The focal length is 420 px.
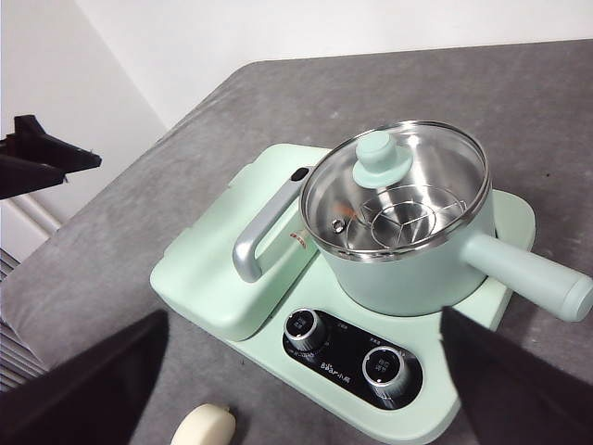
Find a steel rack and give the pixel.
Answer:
(408, 218)

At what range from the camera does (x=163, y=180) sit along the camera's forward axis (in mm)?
816

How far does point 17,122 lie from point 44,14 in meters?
1.17

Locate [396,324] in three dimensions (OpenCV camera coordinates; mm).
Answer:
(78, 88, 356)

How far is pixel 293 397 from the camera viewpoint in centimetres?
40.6

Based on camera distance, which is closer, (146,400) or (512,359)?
(512,359)

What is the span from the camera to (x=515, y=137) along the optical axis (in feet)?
1.73

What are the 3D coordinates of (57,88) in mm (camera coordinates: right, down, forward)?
(-765, -413, 1305)

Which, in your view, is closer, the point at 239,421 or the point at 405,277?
the point at 405,277

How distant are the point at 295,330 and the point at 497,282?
175 mm

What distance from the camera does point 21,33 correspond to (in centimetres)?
119.5

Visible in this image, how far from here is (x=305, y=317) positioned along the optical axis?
374 millimetres

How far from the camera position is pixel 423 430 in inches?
11.58

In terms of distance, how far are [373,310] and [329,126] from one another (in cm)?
42.4

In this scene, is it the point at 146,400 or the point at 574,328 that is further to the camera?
the point at 574,328

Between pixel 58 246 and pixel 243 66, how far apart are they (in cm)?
63.4

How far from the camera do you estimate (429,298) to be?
0.33 m

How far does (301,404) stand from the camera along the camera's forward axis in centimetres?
39.8
